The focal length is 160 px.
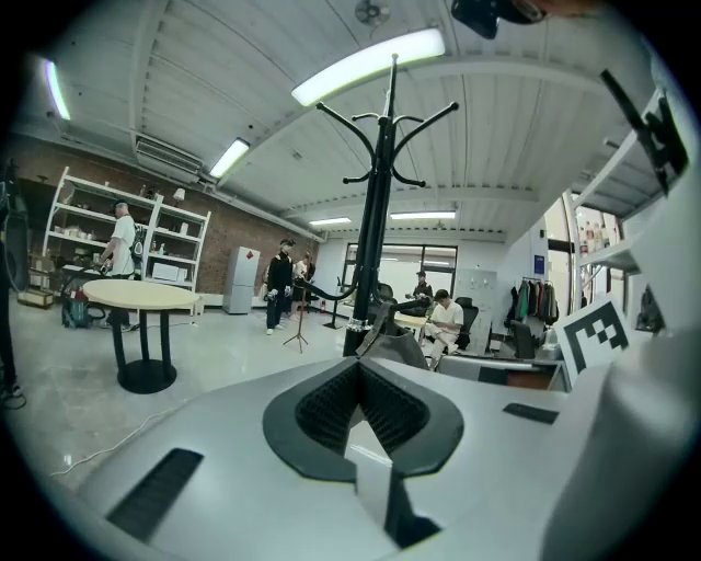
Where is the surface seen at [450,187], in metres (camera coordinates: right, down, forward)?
(1.599, -1.488, 2.266)

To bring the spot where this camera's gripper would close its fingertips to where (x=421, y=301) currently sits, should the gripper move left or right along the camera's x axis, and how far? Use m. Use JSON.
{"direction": "right", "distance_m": 0.104}

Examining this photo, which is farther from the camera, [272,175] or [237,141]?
[272,175]

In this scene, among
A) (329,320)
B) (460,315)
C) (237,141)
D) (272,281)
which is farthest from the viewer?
(329,320)

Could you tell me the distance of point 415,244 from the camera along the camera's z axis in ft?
14.017

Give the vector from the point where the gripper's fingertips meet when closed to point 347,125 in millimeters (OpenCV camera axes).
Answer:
(-20, -449, 224)

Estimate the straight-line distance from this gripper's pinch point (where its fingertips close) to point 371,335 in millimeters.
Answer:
177

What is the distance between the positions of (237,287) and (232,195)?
2.122m

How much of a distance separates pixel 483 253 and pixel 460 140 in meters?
2.843

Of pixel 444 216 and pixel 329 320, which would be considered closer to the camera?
pixel 444 216

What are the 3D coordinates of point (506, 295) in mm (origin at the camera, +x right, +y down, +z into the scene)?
(3456, 366, 2913)

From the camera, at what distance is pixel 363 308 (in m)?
0.334

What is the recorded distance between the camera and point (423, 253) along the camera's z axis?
412.2 cm

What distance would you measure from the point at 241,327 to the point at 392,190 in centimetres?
371.4

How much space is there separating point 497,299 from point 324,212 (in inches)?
180.08

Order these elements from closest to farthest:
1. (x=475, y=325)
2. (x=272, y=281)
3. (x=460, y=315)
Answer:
(x=460, y=315) → (x=272, y=281) → (x=475, y=325)

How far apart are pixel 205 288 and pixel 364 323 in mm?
4271

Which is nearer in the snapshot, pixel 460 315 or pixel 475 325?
pixel 460 315

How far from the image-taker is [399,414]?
62 mm

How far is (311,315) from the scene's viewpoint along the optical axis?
461.5cm

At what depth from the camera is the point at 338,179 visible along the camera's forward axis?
266.8 cm

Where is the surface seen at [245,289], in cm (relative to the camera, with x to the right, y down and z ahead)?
(-249.6, 25.3, 347.9)

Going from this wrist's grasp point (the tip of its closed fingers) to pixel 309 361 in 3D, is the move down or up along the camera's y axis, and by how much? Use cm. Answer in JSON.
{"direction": "down", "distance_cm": 101.6}

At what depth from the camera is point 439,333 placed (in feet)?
6.627

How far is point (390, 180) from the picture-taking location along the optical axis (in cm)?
34.3

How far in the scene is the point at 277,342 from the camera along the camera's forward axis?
93.47 inches

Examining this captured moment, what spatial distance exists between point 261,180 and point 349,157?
6.519 feet
